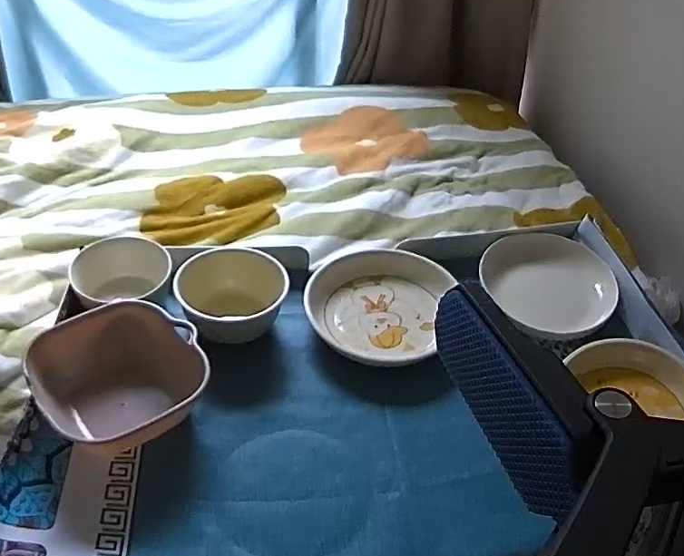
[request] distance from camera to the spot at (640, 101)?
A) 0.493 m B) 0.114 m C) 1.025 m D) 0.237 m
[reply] C
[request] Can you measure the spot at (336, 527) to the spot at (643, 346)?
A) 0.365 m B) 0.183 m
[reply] A
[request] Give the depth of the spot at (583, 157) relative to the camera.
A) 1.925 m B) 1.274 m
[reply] B
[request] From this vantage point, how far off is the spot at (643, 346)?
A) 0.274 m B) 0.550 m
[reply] B
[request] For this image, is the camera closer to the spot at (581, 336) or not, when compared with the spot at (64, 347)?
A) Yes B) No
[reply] B
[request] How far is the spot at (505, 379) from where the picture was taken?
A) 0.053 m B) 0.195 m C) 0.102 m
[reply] C
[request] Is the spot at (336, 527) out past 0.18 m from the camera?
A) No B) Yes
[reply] B
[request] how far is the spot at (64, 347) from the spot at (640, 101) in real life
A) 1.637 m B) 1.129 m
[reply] B
